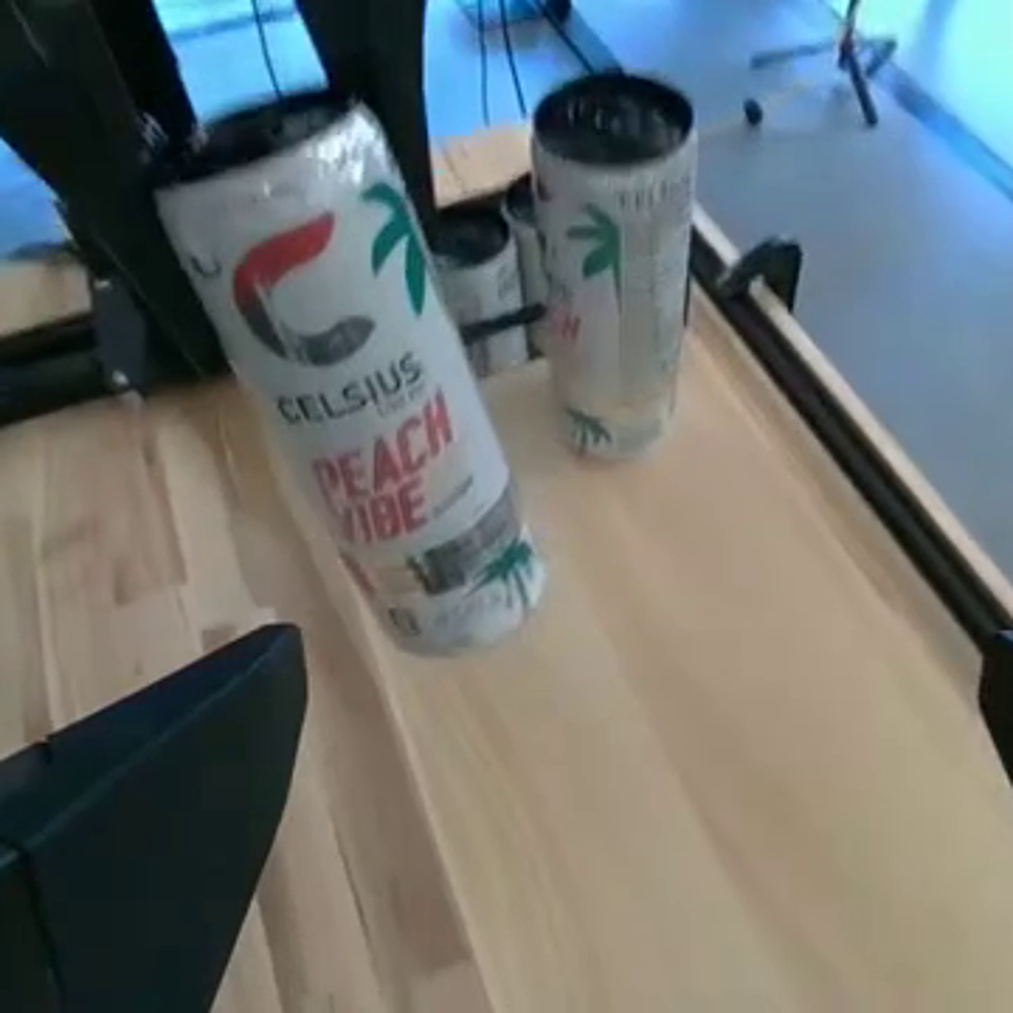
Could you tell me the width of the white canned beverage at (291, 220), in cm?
Maybe 5.2 centimeters.
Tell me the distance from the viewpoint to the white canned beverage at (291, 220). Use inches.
Around 7.7 inches.
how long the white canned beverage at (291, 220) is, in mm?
It's about 155 millimeters long.
